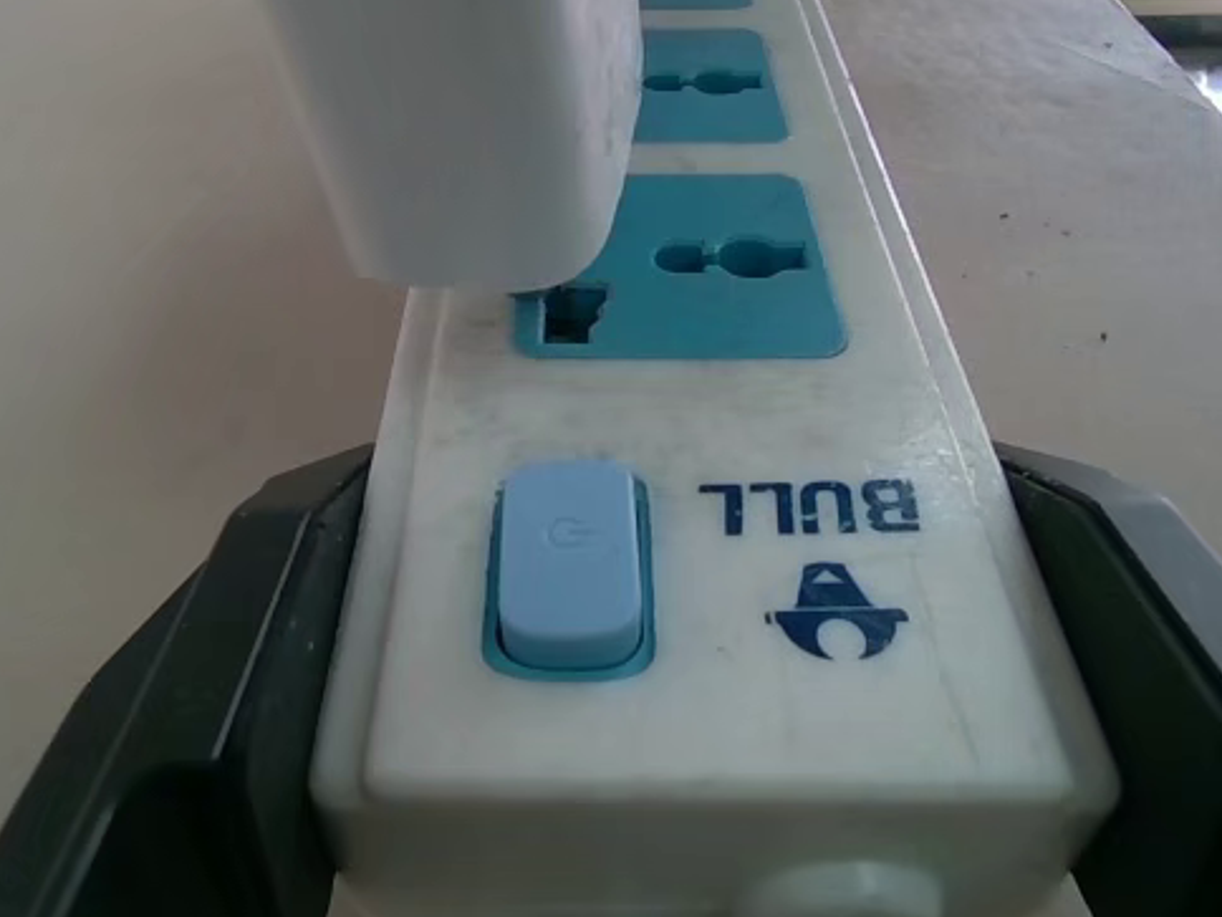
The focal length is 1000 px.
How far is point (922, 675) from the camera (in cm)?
7.3
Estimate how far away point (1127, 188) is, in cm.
17.3
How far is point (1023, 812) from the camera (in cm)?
6.3
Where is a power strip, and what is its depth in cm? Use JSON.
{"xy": [854, 738], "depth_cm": 7.0}
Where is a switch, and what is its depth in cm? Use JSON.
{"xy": [571, 589], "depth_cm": 7.6}
